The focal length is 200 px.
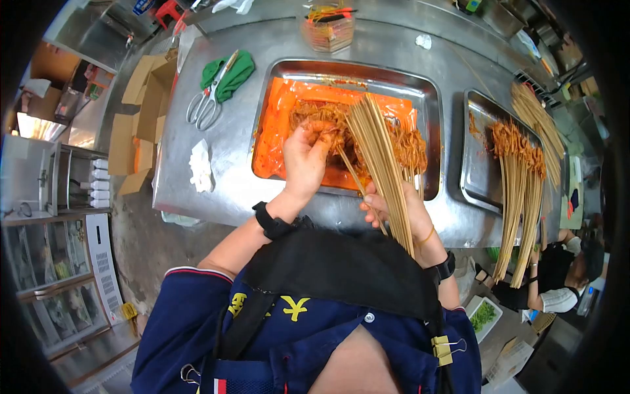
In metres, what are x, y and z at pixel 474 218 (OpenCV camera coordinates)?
(0.399, 0.056, 0.361)

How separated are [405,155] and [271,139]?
0.27 metres

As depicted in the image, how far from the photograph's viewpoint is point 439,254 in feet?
0.82

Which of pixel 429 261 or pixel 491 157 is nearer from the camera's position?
pixel 429 261

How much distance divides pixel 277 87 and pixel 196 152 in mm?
240

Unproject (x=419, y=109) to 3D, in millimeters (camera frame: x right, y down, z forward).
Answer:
(257, -198, 386)

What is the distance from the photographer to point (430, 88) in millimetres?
354

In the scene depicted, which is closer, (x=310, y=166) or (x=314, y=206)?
(x=310, y=166)

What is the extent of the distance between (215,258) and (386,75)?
1.667 feet

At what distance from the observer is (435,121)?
0.35m

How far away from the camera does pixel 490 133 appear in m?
0.36

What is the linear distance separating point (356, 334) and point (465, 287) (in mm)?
1124

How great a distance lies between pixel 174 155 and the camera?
450mm

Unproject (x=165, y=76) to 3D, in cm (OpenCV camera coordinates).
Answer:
(-82.9, -68.7, 80.2)

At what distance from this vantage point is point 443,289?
24.8 centimetres

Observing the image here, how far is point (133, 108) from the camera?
122.6cm

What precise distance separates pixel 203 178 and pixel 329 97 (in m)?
0.34

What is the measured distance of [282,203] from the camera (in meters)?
0.28

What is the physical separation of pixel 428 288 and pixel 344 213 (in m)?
0.23

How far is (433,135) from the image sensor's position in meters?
0.36
